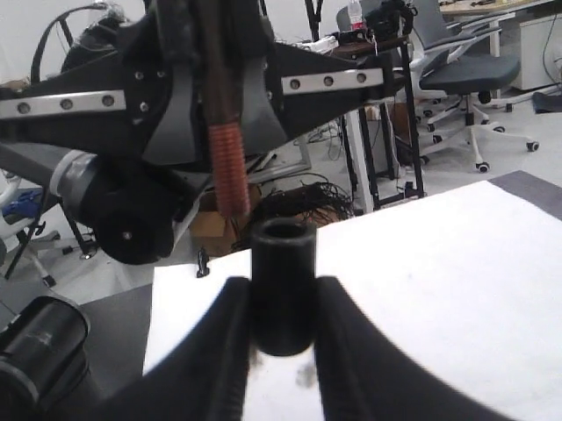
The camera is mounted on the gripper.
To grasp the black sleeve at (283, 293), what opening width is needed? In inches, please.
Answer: Looks like 0.7 in.
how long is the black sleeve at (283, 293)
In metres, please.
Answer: It's about 0.037 m long.
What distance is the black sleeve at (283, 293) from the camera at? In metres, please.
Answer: About 0.111 m.
